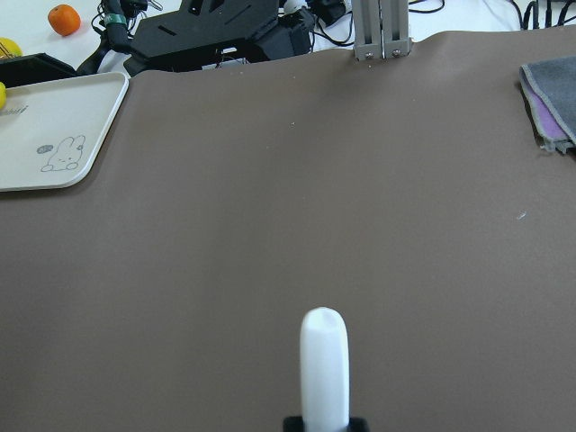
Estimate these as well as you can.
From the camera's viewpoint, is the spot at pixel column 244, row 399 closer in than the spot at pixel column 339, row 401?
no
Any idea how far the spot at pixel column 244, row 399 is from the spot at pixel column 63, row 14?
roughly 1069 mm
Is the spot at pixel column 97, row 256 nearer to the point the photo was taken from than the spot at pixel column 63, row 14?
yes
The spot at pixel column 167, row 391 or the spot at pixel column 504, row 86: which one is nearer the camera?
the spot at pixel column 167, row 391
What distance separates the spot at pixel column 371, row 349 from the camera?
roughly 334 mm
